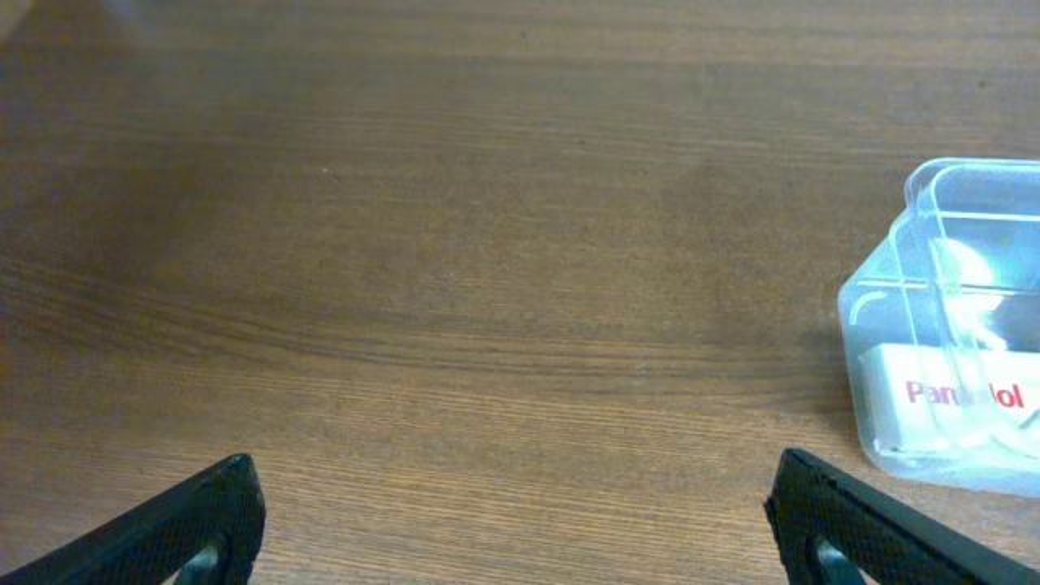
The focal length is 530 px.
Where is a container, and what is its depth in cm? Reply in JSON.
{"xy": [940, 294], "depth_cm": 21.1}
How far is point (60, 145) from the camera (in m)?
0.411
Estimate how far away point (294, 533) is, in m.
0.270
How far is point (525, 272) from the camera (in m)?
0.334
